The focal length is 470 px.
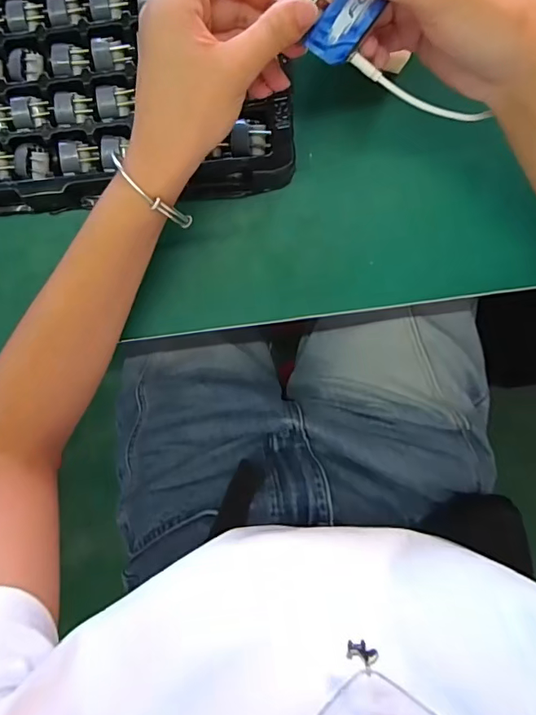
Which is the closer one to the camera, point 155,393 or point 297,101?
point 297,101

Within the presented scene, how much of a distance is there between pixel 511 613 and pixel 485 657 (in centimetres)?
2.6

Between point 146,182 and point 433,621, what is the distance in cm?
27.0

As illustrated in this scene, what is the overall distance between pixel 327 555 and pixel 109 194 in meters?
0.255

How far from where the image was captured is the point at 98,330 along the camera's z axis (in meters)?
0.303

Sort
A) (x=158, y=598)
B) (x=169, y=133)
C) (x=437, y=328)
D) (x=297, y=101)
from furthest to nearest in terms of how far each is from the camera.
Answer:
(x=437, y=328), (x=297, y=101), (x=158, y=598), (x=169, y=133)

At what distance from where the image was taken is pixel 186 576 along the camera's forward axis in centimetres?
30.1

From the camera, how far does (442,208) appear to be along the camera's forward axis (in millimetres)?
350

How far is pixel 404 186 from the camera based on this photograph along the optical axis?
34.5 centimetres

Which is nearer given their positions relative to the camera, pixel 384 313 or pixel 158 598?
pixel 158 598

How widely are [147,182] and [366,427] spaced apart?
340mm

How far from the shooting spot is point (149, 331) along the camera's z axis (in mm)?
350

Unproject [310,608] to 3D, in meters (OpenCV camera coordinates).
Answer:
(0.019, 0.128, 0.300)

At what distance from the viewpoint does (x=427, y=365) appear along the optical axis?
50.9 cm

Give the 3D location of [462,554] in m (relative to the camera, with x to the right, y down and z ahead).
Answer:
(0.104, 0.102, 0.318)

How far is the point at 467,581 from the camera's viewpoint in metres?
0.302

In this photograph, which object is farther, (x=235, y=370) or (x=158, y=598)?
(x=235, y=370)

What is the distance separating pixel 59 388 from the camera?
0.319 metres

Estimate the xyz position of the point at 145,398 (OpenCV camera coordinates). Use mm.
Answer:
(-139, 39, 534)

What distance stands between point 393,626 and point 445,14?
0.308 metres

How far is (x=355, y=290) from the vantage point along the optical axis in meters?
0.361

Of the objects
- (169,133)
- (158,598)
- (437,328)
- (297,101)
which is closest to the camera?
(169,133)

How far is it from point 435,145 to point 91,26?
0.266 meters
